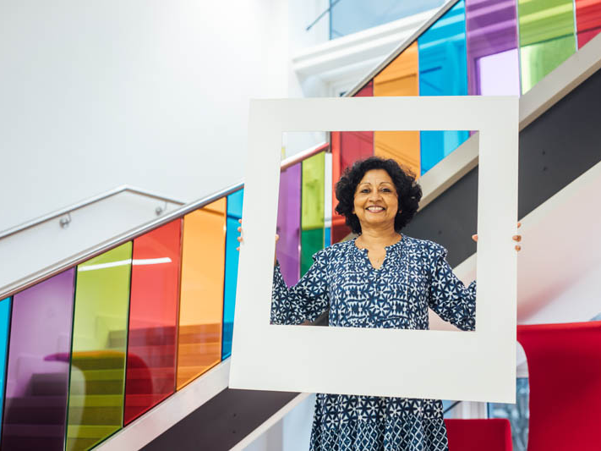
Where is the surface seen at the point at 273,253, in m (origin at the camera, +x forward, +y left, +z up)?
(1.78, 0.08, -0.08)

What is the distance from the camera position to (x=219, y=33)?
5.86 m

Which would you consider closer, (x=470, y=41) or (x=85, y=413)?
(x=85, y=413)

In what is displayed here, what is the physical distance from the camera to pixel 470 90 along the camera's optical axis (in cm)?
258

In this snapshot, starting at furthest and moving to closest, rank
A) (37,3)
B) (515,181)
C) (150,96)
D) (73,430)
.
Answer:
(150,96)
(37,3)
(73,430)
(515,181)

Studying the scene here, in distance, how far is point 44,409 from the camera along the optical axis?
202 centimetres

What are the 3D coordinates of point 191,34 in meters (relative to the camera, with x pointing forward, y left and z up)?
(5.53, 1.01, 1.78)

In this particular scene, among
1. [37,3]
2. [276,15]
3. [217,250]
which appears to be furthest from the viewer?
[276,15]

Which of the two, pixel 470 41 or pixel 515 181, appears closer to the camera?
pixel 515 181

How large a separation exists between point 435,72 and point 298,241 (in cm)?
96

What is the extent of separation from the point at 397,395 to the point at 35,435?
125 cm

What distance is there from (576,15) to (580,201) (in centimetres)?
76

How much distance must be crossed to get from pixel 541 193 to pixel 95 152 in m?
3.37

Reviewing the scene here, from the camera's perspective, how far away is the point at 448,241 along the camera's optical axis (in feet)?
7.82

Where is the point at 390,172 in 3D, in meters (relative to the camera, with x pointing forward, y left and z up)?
(1.93, -0.29, 0.17)

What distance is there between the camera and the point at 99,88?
4634 millimetres

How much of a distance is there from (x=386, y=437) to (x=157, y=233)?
1.20m

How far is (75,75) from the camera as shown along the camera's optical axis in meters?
4.48

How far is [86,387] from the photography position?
2.14 metres

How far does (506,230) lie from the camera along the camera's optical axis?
5.55 feet

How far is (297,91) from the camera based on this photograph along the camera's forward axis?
258 inches

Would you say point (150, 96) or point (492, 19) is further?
point (150, 96)

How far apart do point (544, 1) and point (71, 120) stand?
10.9 feet
